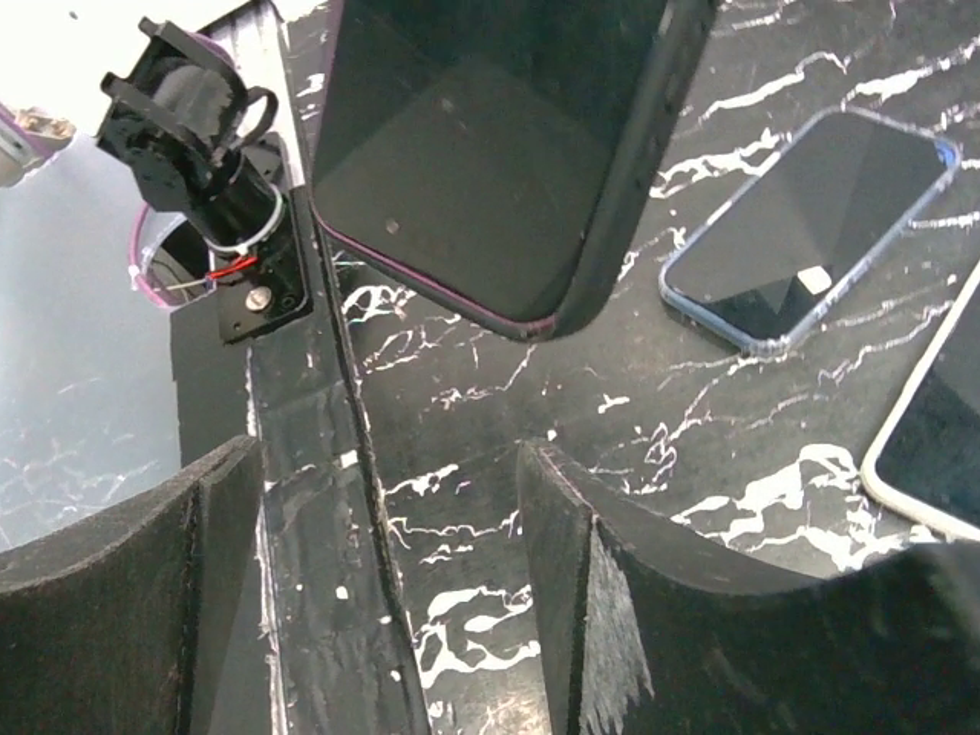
How much reach is still needed along the approach axis to get level with the case seen at (x=764, y=348) in cm? -> About 12.7 centimeters.
From the tips of the fingers, how far forward along the approach axis is the phone seen at (x=790, y=241) in cm? -> The phone seen at (x=790, y=241): 18.1 centimeters.
How far left/right must the TCP travel to sit in line with the case seen at (x=764, y=348) in cm? -> Approximately 17.3 centimeters to the right.
